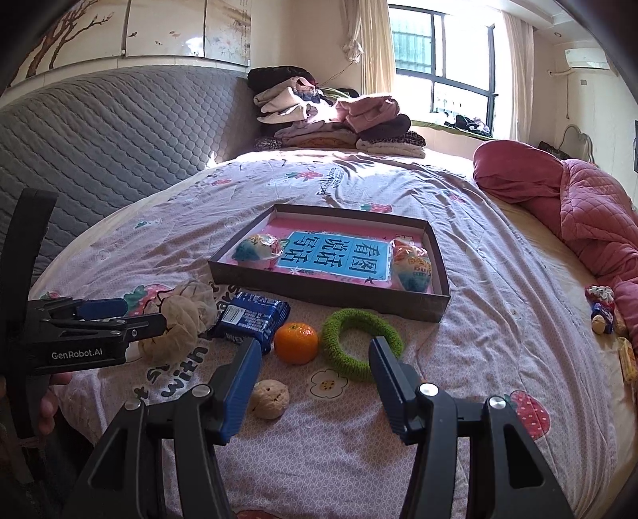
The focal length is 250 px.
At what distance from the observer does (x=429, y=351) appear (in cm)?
22.1

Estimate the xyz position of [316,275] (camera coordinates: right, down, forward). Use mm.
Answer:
(0, -6, 322)

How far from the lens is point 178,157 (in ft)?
2.62

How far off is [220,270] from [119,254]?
0.28 m

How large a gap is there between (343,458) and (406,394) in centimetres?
12.3

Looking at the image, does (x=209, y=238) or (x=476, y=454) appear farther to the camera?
(x=209, y=238)

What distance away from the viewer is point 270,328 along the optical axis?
22.9 centimetres

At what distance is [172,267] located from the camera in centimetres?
35.2

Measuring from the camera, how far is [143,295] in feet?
0.93

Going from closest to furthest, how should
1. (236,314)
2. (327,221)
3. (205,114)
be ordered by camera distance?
(236,314)
(327,221)
(205,114)

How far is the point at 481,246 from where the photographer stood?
0.39 meters

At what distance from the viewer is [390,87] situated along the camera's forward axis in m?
1.91

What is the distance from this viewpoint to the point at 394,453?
147mm

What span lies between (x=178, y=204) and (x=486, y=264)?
2.339ft

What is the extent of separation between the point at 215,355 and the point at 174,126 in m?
1.00

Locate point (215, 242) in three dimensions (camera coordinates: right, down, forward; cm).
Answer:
(-17.9, -6.5, 40.4)

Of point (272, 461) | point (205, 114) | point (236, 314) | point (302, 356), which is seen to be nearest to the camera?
point (272, 461)

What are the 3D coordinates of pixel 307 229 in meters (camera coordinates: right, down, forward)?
(-0.016, -0.091, 0.441)

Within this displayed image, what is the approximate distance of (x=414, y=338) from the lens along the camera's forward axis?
0.23 metres

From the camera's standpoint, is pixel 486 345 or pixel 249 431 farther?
pixel 486 345

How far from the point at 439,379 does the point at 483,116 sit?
383.7 centimetres

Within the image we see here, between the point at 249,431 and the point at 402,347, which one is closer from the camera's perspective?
the point at 249,431

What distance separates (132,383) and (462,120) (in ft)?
11.33
